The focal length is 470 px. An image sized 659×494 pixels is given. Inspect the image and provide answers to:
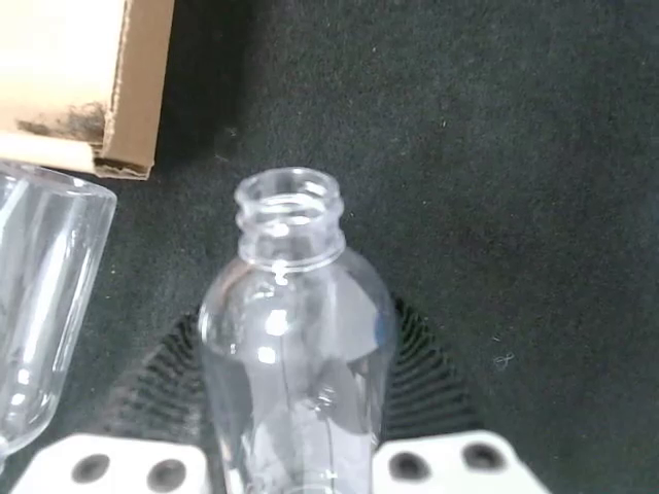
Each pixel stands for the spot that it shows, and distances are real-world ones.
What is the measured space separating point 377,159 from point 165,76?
0.082 metres

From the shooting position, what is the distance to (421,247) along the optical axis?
181 mm

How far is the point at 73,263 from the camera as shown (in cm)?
16.6

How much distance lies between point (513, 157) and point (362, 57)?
6.9cm

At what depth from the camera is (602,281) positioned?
18.7cm

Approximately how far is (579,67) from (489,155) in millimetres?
47

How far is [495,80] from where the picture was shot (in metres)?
0.176

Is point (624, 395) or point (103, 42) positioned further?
point (624, 395)

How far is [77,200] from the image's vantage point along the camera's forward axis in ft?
0.530

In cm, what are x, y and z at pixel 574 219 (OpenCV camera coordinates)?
(9.8, -0.9, 18.4)

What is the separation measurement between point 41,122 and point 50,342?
0.251 feet

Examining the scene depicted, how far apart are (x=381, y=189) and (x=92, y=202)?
10.5 centimetres

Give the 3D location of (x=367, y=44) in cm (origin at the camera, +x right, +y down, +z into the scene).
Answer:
(1.6, -7.2, 17.2)

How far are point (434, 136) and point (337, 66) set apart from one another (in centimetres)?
4.4

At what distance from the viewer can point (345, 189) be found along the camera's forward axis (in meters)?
0.177

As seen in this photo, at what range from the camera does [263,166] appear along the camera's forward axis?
0.173m

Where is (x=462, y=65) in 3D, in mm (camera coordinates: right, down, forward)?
(52, -66, 175)

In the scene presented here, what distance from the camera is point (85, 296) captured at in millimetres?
171

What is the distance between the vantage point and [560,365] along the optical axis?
18.9 cm

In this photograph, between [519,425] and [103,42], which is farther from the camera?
[519,425]
